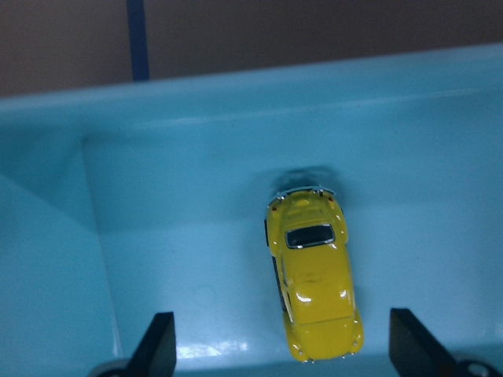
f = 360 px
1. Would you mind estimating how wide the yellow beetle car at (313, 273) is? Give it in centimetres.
4.2 cm
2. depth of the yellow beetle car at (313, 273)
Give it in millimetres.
199 mm
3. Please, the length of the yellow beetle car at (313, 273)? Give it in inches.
3.9 in
